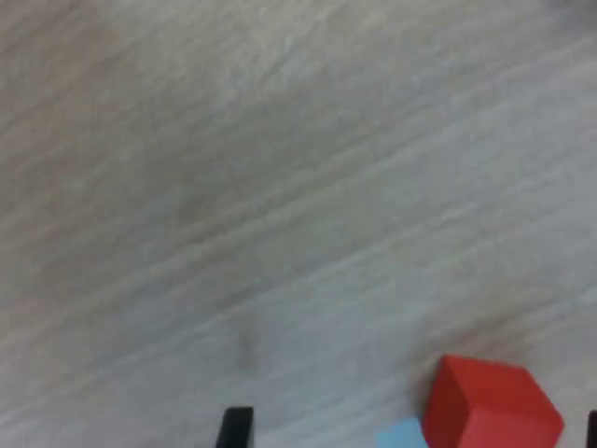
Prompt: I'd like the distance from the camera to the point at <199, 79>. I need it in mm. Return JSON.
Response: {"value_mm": 136}

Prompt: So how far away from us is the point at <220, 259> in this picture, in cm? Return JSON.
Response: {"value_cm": 15.2}

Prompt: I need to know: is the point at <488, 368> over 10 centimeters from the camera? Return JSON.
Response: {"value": true}

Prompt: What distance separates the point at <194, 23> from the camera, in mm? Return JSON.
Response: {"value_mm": 132}

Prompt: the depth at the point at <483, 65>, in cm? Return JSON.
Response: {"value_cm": 13.7}

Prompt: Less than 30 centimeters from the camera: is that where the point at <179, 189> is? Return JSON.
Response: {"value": true}

